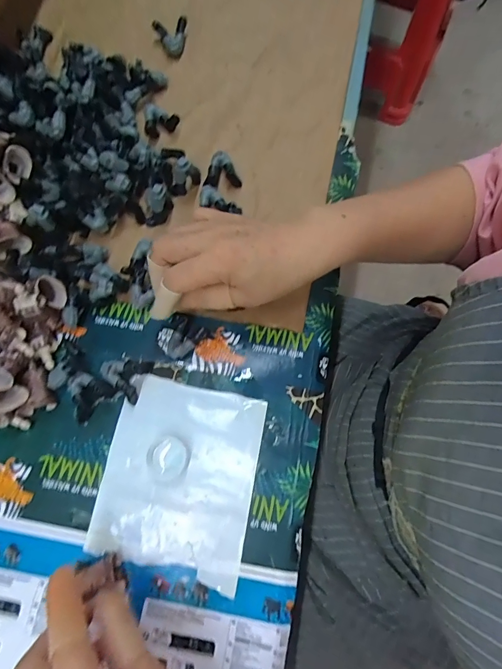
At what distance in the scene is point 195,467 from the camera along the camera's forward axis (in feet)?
1.00

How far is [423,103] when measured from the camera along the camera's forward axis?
4.448 ft

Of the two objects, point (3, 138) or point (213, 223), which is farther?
point (3, 138)

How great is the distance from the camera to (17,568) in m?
0.29

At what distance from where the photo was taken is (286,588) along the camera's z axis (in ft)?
0.94

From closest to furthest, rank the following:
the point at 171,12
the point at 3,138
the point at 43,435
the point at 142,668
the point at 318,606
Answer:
the point at 142,668
the point at 43,435
the point at 3,138
the point at 318,606
the point at 171,12

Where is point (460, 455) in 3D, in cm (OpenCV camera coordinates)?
(12.0, 6.9, 21.5)

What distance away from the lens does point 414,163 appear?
50.74 inches

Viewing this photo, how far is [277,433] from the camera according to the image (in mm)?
314

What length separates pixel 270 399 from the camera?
1.058 ft

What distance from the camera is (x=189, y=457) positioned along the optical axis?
307 millimetres

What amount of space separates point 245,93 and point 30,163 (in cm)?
23.7

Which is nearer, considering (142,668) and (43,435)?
(142,668)

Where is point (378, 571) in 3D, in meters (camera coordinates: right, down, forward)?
(0.116, 0.215, 0.341)

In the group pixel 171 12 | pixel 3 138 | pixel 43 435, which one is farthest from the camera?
pixel 171 12

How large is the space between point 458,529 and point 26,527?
30.6 cm

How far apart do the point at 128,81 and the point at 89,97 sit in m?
0.05

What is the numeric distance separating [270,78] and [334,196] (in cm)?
16.3

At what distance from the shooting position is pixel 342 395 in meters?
0.40

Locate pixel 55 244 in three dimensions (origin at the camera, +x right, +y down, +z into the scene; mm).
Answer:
(-185, -85, 354)

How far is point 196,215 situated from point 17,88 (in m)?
0.24

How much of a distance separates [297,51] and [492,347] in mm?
407

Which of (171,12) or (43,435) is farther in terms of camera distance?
(171,12)
